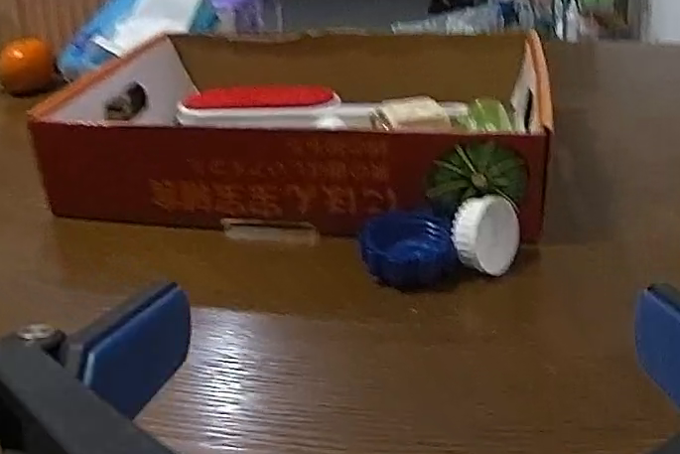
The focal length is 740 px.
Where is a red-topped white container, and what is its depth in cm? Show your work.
Location: (260, 103)
Edges: (178, 107), (341, 107)
Size in the image = 341 - 178 = 163 px
Physical size ≈ 13.3 cm
Distance from the camera = focal length * physical size / size in the image = 740 * 13.3 / 163 = 60.4 cm
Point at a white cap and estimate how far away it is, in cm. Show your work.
Location: (485, 232)
Edges: (486, 196), (486, 274)
Size in the image = 274 - 196 = 78 px
Physical size ≈ 4.3 cm
Distance from the camera = focal length * physical size / size in the image = 740 * 4.3 / 78 = 40.8 cm
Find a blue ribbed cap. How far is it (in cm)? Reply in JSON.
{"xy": [409, 245], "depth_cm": 40.1}
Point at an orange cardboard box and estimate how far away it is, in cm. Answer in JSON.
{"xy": [176, 176], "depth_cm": 43.1}
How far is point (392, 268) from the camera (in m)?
0.378
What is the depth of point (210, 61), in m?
0.641
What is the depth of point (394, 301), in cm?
37.4
